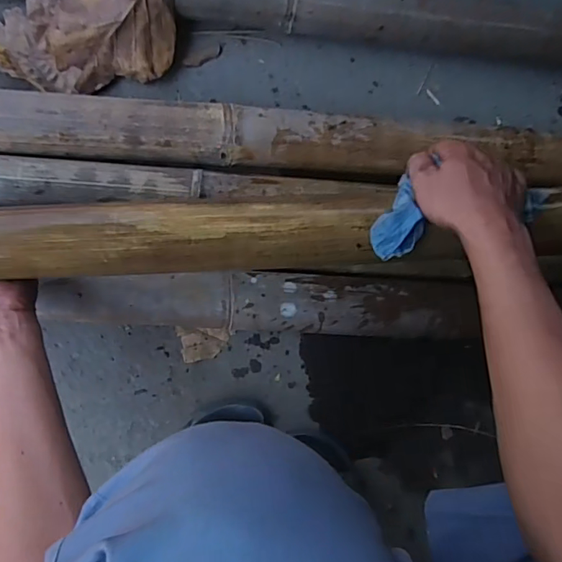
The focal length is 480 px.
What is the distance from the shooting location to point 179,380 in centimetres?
62.1

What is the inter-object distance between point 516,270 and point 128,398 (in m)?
0.46

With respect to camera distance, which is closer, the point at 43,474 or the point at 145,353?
the point at 43,474

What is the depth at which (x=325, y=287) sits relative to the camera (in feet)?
1.98

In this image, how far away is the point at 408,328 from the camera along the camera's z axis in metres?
0.62

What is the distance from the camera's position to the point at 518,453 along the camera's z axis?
354mm

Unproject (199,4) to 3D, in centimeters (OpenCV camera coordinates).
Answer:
(-10.9, -35.3, 65.6)

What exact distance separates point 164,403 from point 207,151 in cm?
32.5

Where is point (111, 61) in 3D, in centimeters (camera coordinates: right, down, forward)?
(-22.1, -28.1, 63.7)

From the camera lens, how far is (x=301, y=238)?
47.5 cm

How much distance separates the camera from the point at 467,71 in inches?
30.71

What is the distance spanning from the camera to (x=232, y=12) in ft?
2.18

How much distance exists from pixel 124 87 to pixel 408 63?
40.7cm

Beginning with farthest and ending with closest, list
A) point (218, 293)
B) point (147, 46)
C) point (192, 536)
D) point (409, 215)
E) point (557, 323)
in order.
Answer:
point (147, 46), point (218, 293), point (409, 215), point (557, 323), point (192, 536)

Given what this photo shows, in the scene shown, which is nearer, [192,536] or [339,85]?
[192,536]

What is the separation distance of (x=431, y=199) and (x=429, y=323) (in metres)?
0.21

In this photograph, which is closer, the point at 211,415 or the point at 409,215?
the point at 409,215

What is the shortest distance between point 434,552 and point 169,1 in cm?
69.6

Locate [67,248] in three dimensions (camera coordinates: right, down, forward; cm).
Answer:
(-20.0, -3.0, 43.8)

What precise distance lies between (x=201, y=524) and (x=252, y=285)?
448mm

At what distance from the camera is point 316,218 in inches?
18.96

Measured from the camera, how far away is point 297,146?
623 millimetres

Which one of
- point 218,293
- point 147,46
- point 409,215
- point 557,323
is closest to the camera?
point 557,323
